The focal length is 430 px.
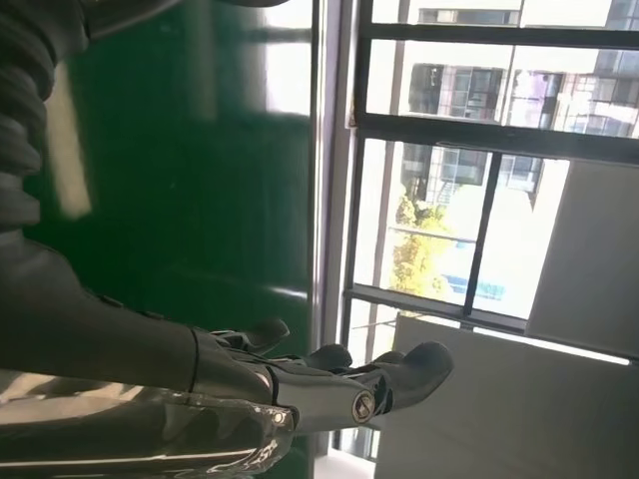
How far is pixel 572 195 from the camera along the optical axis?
264.4cm

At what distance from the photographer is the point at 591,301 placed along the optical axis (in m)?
2.73

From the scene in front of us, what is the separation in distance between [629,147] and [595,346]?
4.268ft

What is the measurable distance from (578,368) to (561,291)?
549 mm

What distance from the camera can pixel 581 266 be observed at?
8.886ft

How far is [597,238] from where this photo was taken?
2640mm

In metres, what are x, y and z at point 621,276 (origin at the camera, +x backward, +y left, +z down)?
(-2.629, -1.909, 0.236)

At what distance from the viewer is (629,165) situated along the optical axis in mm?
2496

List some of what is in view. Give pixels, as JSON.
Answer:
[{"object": "belt", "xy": [192, 151]}]

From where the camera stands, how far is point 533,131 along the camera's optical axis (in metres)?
2.67

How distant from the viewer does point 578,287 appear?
8.996 feet

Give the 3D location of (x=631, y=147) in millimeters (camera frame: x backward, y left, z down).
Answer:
(-2480, -1856, -550)

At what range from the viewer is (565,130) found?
2.61 m
